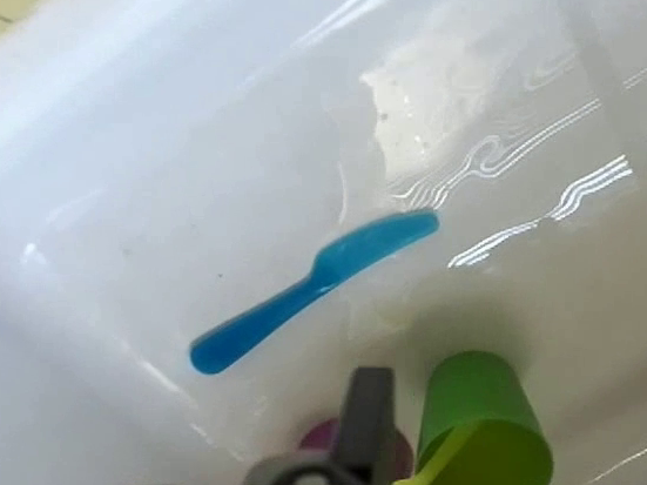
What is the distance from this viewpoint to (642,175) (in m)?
0.462

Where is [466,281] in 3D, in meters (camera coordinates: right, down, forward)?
(0.084, 0.023, 0.499)

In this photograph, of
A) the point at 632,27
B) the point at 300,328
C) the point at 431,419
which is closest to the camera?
the point at 632,27

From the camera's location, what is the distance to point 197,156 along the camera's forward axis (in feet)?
1.553

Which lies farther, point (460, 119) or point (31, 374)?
point (31, 374)

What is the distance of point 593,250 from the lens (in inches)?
19.07

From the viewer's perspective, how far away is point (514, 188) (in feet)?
1.545

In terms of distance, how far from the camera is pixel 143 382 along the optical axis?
536mm

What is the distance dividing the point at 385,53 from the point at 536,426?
0.212m

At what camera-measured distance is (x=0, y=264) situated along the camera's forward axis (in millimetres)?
497

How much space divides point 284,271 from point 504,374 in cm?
14.2

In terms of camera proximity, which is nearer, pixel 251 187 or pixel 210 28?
pixel 210 28

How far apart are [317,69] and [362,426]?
13.30 inches

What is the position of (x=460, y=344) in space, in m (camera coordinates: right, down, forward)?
(0.084, 0.062, 0.519)

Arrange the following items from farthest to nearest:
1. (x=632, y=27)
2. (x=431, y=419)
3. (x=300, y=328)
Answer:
(x=300, y=328) → (x=431, y=419) → (x=632, y=27)

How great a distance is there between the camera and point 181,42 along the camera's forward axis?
1.464 feet

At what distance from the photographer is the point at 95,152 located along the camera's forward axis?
0.475 metres

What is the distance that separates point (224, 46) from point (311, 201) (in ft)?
0.302

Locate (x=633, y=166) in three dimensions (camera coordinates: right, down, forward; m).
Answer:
(0.171, -0.043, 0.461)

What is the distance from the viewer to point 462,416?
0.444m

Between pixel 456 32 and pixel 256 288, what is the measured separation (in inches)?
7.24

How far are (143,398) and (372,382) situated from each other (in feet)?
1.357

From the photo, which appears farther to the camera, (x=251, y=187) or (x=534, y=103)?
(x=251, y=187)
